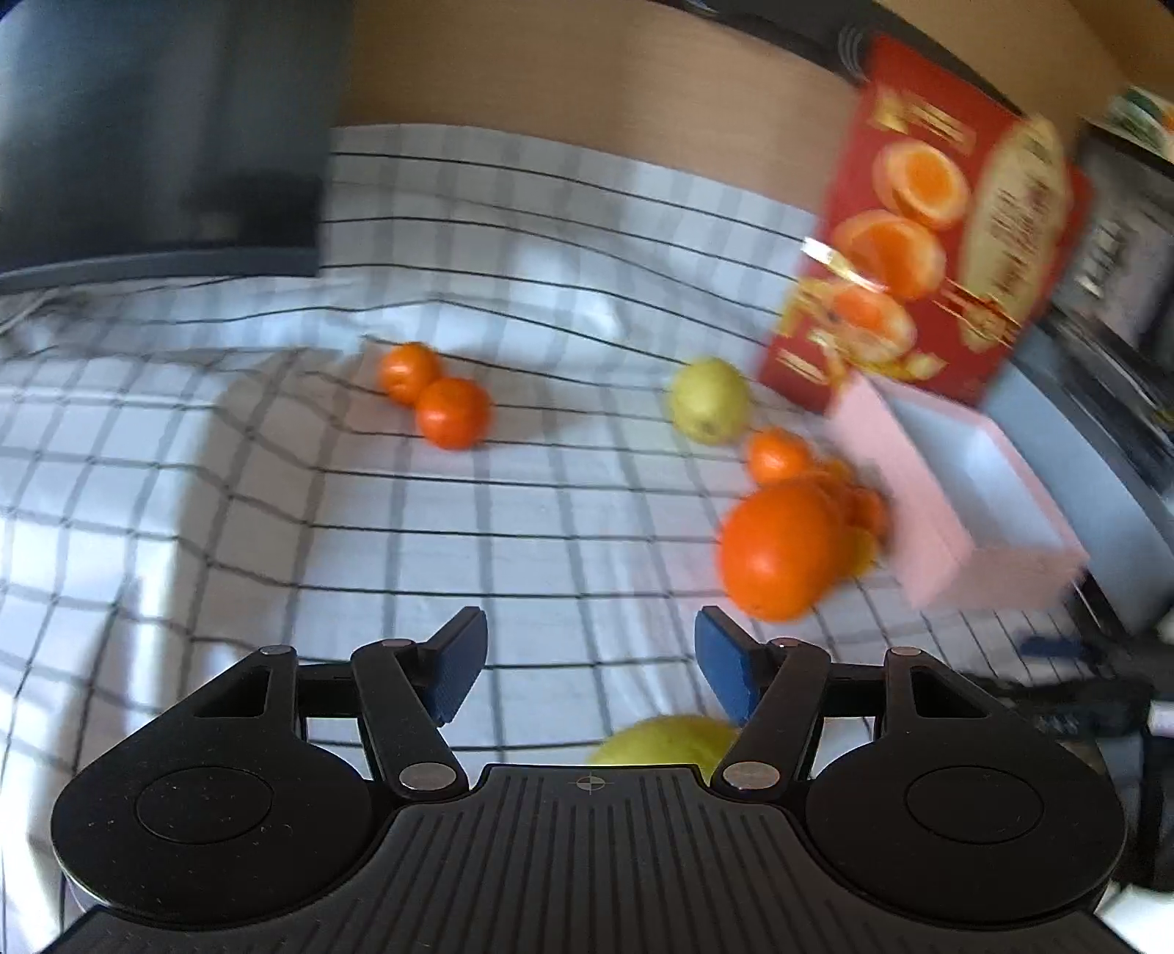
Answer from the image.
Prompt: Planning a pinch grasp on the yellow-green fruit at (x=709, y=399): how wide is it (cm)?
Response: 6.2 centimeters

Prompt: When you look at this picture and think about how far things are from the camera, which would you say is nearer, the big orange at (x=778, y=551) or the red carton at (x=930, y=233)?
Response: the big orange

